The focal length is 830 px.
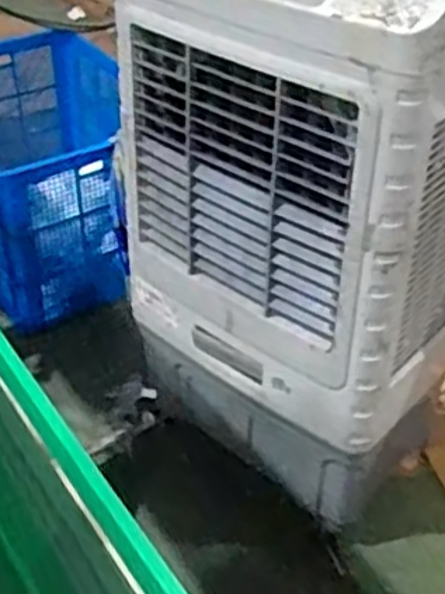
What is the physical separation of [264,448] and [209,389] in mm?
156

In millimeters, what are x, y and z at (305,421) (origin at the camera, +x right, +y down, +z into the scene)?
(148, 220, 1508)

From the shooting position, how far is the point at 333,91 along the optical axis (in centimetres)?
114.2

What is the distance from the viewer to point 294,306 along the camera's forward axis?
1.371 m

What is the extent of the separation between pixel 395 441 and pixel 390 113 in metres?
0.945

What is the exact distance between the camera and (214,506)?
1.733 meters

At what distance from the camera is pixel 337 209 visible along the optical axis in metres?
1.210

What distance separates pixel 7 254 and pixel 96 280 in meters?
0.232

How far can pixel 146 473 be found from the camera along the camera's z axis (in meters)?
1.795

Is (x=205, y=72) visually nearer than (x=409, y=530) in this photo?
Yes

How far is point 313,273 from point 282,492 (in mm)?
589

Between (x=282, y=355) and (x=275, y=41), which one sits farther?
(x=282, y=355)

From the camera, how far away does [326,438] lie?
148.5cm

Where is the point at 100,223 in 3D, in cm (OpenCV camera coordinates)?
(-30.7, -18.5, 208.2)

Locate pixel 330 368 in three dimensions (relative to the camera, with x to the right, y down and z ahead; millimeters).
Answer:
(177, 116, 1378)

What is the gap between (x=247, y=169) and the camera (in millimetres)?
1291

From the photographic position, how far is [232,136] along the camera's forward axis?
129.3 cm

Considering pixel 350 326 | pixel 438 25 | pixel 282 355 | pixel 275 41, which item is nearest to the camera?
pixel 438 25

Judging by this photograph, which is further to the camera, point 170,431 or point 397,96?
point 170,431

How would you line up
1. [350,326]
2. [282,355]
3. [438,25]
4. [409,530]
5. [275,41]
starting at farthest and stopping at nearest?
[409,530] → [282,355] → [350,326] → [275,41] → [438,25]

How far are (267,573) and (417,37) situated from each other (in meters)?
1.073

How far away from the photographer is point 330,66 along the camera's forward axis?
1120 mm

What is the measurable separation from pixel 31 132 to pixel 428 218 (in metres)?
1.676
